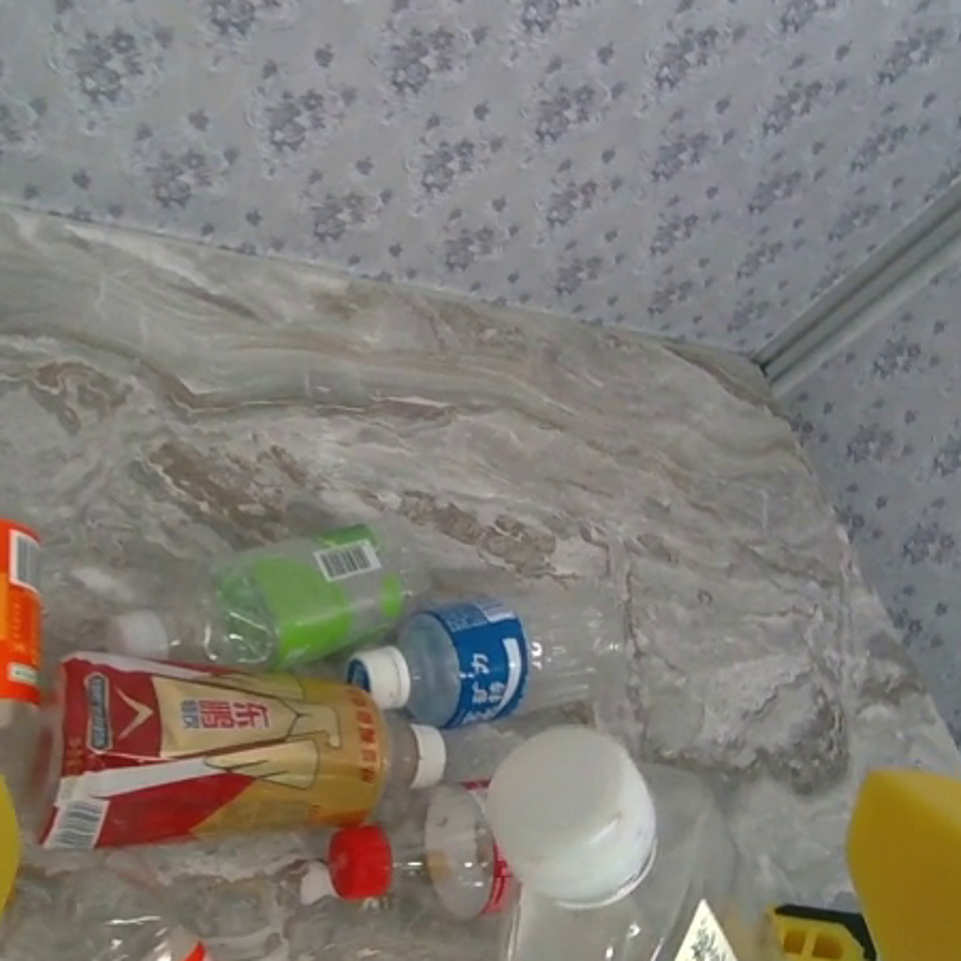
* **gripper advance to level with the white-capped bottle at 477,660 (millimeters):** 279
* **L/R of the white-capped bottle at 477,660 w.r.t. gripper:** right
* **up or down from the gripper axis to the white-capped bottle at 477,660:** down
